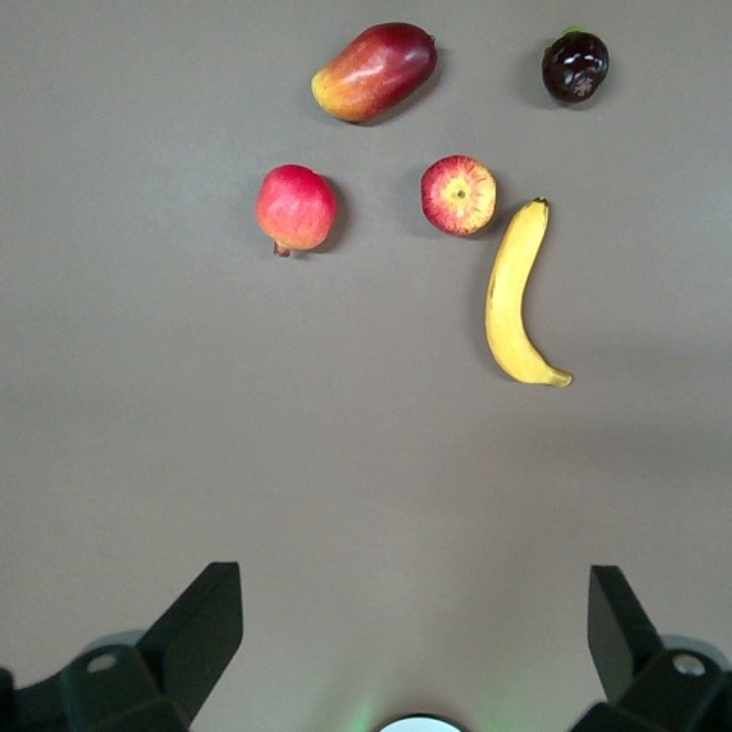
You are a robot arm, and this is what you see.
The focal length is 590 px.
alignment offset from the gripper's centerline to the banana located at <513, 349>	Right: 7 cm, up: 5 cm.
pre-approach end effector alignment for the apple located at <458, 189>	Right: 2 cm, up: 20 cm.
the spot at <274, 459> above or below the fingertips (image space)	Above.
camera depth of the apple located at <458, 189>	54 cm.
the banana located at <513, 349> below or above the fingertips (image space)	Above.
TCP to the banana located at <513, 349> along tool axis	44 cm.
